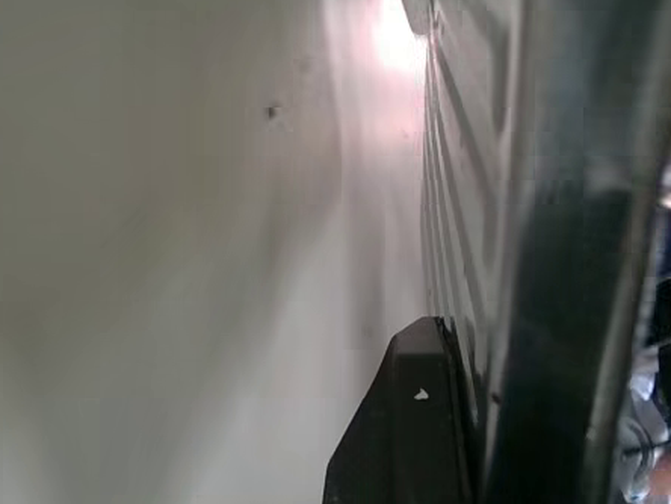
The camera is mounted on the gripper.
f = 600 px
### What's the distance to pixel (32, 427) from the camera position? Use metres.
0.105 metres

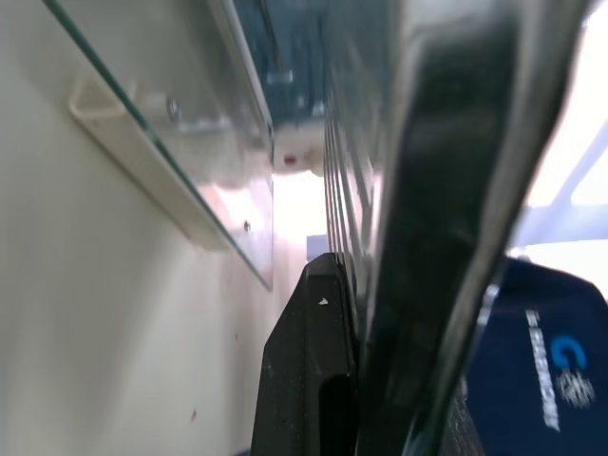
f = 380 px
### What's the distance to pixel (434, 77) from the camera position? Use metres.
0.042 metres

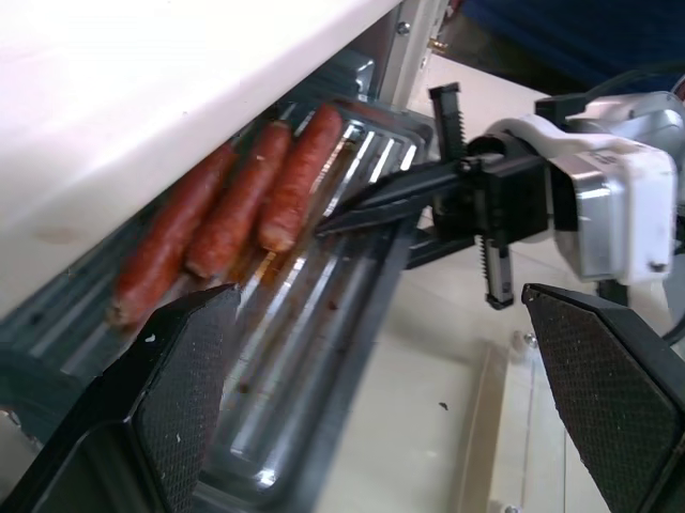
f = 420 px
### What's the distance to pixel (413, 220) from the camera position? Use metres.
0.206 metres

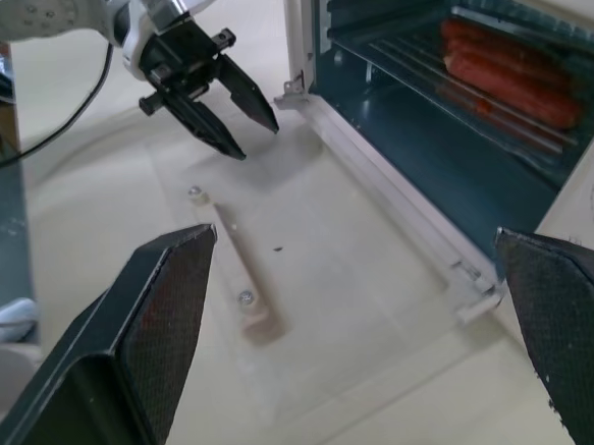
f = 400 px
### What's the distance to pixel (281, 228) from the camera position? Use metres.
0.313 metres

